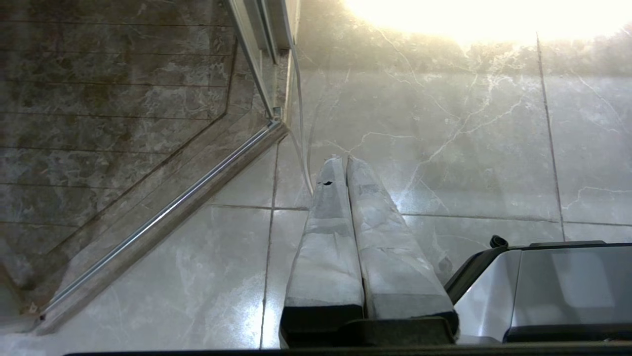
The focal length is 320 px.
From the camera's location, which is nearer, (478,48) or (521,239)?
(521,239)

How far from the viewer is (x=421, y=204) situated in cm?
65.2

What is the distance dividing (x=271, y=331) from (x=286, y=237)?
173 mm

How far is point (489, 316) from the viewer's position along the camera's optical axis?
37.9cm

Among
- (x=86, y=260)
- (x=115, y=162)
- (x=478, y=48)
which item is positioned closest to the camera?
(x=86, y=260)

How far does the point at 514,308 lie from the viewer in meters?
0.38

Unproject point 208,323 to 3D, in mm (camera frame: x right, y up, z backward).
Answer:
(-200, -259, -598)

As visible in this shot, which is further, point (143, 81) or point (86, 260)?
point (143, 81)

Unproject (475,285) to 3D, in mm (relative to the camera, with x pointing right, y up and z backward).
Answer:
(194, -122, -388)

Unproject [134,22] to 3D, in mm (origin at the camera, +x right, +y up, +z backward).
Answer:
(-434, 389, -761)

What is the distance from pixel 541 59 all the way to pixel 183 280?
0.91m

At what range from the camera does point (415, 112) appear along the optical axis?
2.302 ft

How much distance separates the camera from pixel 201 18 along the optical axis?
0.76 m

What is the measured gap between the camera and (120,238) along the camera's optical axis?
60.9cm

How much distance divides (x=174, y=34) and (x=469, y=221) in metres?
0.78

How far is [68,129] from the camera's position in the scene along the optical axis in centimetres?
68.7

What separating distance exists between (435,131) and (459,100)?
9.6cm

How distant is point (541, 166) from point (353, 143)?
0.40 metres

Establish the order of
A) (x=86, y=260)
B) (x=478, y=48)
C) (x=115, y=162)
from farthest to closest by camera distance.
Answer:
(x=478, y=48) → (x=115, y=162) → (x=86, y=260)

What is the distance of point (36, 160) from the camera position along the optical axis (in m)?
0.67

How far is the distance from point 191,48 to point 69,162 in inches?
14.07

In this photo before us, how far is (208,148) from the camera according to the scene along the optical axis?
0.66 meters

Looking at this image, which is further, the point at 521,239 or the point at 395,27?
the point at 395,27
